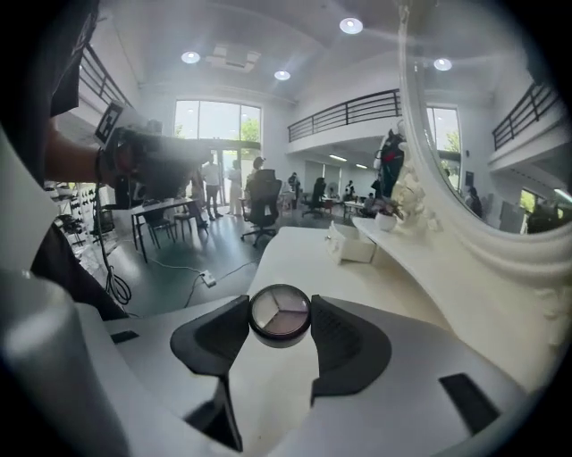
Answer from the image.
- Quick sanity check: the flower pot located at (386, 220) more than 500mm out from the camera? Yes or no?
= no
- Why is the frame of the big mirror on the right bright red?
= The mirror's frame isn't red; it is white.
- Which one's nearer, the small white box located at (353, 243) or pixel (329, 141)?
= small white box located at (353, 243)
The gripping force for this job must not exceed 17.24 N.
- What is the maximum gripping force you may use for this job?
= The maximum gripping force is 17.24 N.
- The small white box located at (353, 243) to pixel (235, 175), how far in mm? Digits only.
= 3958
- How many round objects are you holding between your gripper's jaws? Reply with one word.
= One
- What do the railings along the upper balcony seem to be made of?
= Dark painted metal
